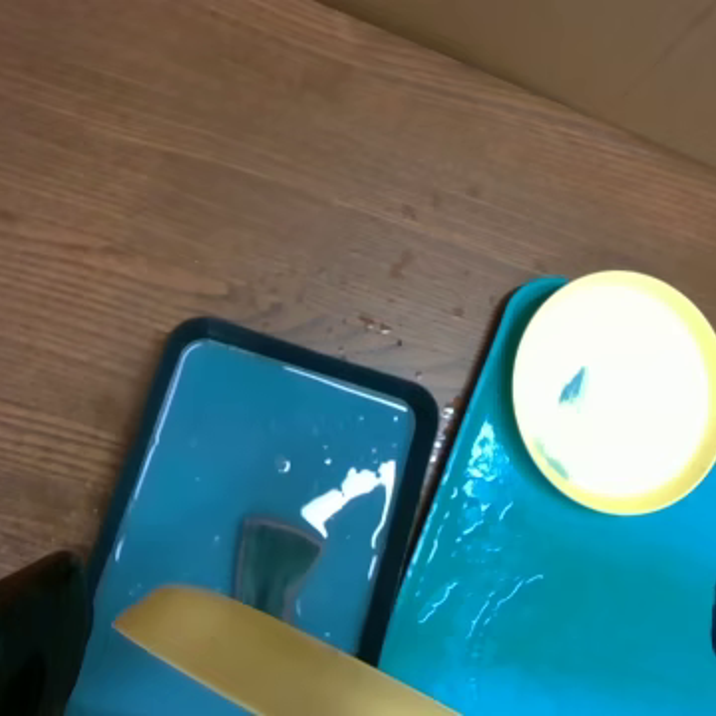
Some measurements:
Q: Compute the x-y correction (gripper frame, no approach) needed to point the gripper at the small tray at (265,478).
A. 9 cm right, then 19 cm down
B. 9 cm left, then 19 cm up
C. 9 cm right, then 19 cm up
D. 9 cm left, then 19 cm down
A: D
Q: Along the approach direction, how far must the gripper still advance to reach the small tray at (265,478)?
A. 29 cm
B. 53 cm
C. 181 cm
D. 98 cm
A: A
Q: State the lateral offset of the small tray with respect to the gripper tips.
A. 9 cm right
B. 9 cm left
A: B
